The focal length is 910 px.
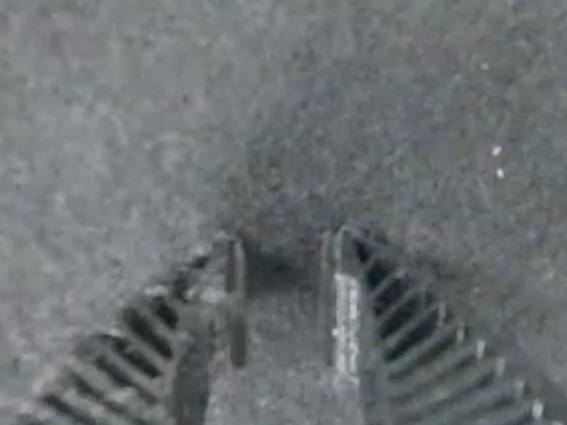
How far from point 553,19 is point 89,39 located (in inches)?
2.27

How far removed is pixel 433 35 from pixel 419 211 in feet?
0.08

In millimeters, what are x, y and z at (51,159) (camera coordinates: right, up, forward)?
(-30, 7, 119)

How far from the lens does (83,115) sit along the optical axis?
11.6cm

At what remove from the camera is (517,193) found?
11.8 centimetres

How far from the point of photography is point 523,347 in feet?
0.41

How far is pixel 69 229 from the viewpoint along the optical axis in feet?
0.40

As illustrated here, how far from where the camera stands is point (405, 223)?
12.1cm

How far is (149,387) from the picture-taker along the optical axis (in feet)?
0.31

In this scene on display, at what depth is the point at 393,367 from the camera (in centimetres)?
9.9

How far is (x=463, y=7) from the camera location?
109 millimetres

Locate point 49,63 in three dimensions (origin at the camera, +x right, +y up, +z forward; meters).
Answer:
(-0.029, 0.019, 0.114)

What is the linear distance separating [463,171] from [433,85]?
12 millimetres

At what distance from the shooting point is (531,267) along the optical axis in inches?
4.82

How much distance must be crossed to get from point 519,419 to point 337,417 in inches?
1.70

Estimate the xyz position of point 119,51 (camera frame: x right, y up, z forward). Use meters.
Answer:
(-0.020, 0.020, 0.113)

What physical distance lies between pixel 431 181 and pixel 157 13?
41 millimetres

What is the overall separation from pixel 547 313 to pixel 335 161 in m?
0.04
